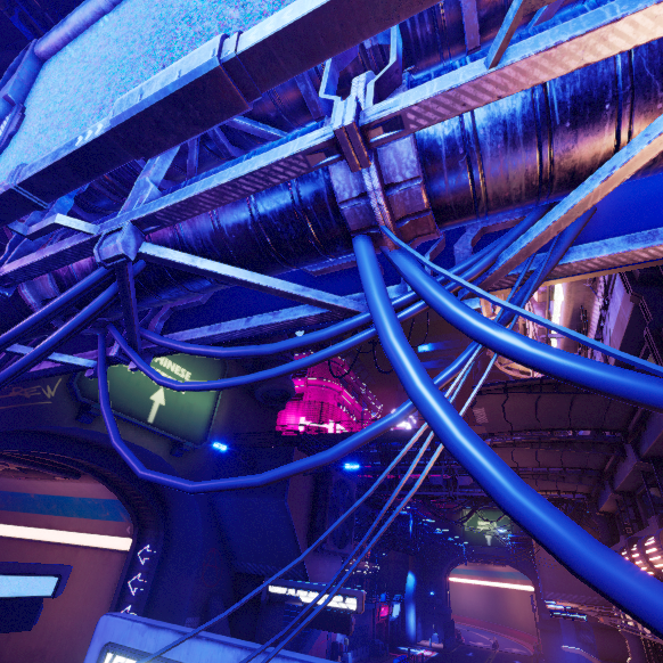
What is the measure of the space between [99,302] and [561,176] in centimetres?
485

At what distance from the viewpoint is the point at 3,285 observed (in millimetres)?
4720

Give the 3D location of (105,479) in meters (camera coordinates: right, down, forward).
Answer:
(-12.38, 8.12, 19.70)

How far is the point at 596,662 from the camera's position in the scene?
13.9 metres

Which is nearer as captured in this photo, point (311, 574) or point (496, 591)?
point (311, 574)

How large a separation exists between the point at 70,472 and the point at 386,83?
23559 millimetres

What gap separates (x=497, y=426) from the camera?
12240mm

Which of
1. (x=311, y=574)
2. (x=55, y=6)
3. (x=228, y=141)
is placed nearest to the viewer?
(x=228, y=141)

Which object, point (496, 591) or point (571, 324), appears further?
point (496, 591)

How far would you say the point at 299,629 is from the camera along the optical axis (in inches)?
103

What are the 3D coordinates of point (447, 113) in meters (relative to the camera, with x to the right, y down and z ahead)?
(0.78, -1.46, 2.50)

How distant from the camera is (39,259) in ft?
13.8

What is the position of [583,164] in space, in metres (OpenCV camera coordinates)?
(1.93, -1.27, 2.83)

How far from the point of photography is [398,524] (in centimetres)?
3460

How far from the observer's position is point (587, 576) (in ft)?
5.26

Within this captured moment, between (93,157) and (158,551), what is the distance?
2287 centimetres

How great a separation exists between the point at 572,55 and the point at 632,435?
41.0ft

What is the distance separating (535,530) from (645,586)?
0.42m

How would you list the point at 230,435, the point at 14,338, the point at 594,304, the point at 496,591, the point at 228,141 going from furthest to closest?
the point at 496,591 → the point at 230,435 → the point at 594,304 → the point at 228,141 → the point at 14,338

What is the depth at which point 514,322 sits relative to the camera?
10.5 ft

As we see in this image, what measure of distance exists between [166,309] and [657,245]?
6.44 meters

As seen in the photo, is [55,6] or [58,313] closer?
[58,313]

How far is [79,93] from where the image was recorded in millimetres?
3737
